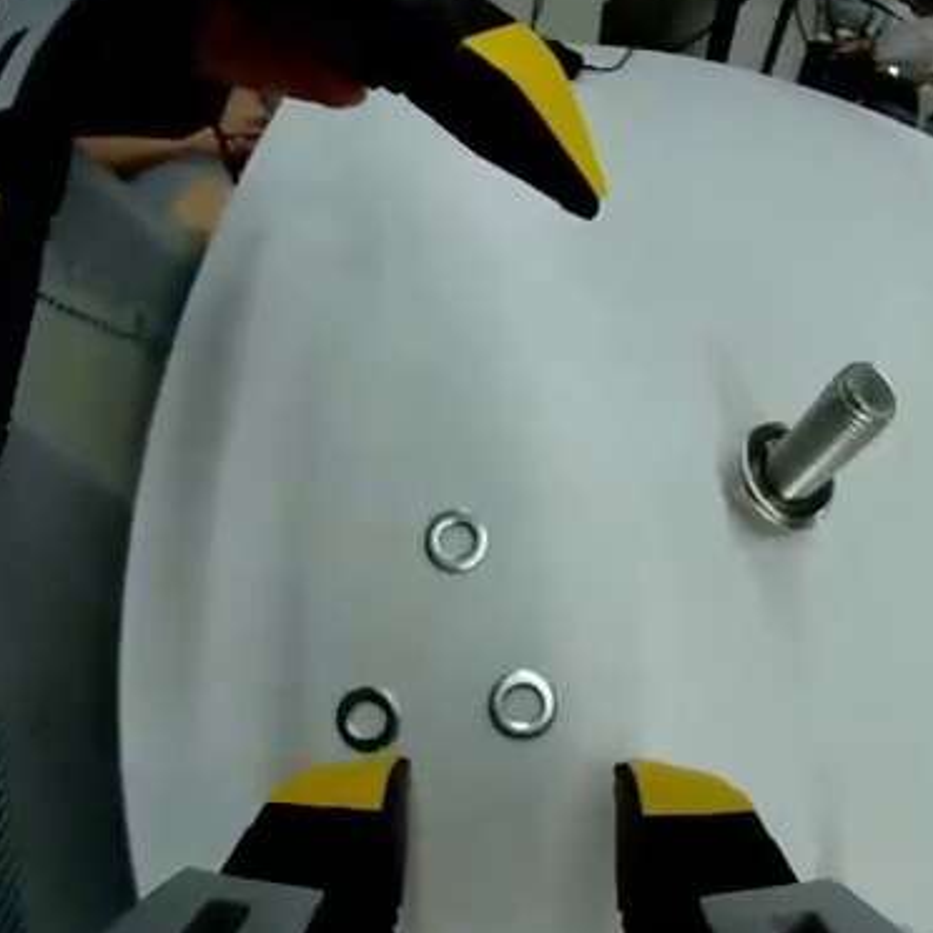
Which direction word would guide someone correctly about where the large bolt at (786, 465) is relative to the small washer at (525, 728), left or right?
right

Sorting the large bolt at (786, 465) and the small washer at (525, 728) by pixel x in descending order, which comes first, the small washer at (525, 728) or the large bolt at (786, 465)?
the large bolt

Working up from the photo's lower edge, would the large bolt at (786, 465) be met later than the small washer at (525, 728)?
yes

